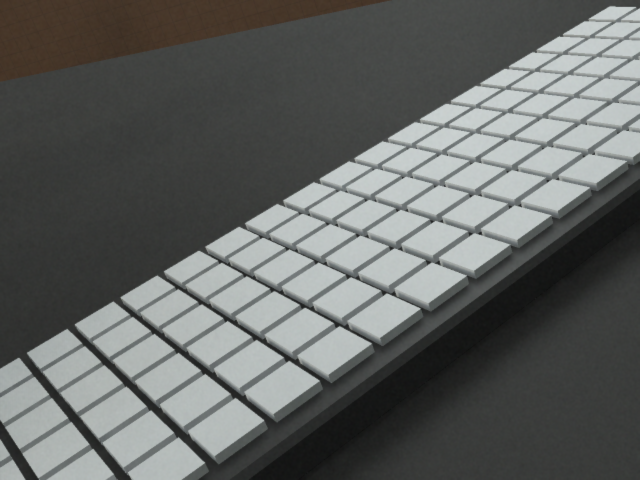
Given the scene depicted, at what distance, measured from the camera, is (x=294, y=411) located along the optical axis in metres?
0.233

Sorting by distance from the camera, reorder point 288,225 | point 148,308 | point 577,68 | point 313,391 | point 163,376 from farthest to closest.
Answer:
1. point 577,68
2. point 288,225
3. point 148,308
4. point 163,376
5. point 313,391

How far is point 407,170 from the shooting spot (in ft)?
1.105

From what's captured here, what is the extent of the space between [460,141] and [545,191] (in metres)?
0.067

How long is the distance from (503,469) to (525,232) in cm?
8.5

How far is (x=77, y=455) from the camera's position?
9.55 inches

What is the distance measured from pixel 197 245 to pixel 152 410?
0.133 metres

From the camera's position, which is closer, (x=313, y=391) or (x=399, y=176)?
(x=313, y=391)

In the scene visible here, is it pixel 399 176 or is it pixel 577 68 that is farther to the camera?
pixel 577 68

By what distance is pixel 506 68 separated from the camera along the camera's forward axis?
409 millimetres

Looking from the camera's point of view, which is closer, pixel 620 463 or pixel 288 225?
pixel 620 463

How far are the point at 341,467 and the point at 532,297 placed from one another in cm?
8.1

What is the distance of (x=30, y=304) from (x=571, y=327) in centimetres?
23.9

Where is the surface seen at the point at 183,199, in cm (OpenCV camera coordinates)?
(-6.8, -2.0, 43.1)

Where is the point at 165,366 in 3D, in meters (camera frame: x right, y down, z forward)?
(-0.048, 0.039, 0.267)

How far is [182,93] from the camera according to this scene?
1.989ft

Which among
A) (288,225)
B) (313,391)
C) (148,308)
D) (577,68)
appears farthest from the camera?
(577,68)

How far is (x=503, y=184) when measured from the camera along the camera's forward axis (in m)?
0.302

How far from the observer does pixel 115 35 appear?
3.073 metres

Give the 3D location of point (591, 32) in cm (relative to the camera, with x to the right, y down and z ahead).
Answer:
(12.8, -9.8, 40.7)

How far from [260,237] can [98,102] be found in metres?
0.373

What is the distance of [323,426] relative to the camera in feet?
0.748

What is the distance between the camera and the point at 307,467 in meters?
0.228
